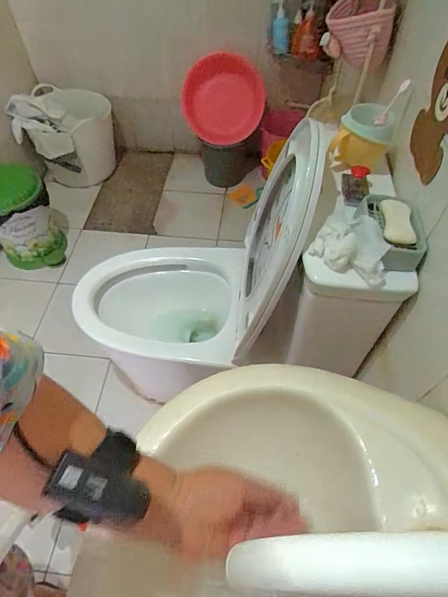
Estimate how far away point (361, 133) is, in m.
0.642
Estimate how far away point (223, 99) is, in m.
1.627
